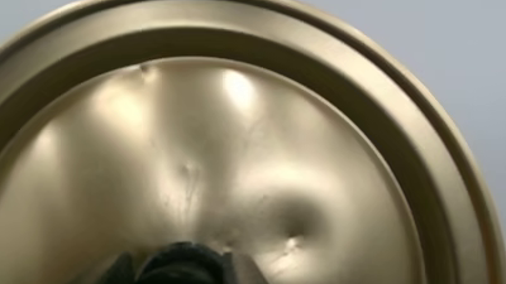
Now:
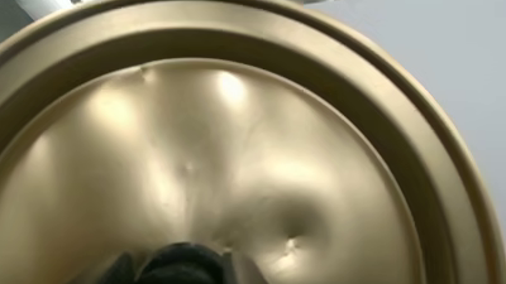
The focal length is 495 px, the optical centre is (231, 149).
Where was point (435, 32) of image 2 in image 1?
out of view
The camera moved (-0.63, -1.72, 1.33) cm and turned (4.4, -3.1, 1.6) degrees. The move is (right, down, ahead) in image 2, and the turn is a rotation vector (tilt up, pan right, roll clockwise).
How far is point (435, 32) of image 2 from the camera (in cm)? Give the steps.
In image 1: out of view, so can't triangulate
Depth by eye ≈ 50.7 cm
